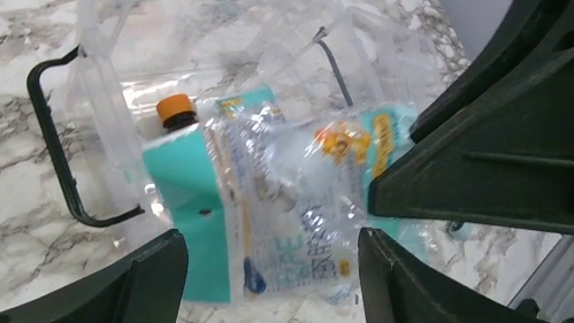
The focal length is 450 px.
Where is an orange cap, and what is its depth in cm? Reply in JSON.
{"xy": [171, 106], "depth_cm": 36.4}
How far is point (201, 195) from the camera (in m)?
0.15
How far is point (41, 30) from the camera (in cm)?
36.0
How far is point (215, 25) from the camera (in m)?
0.46
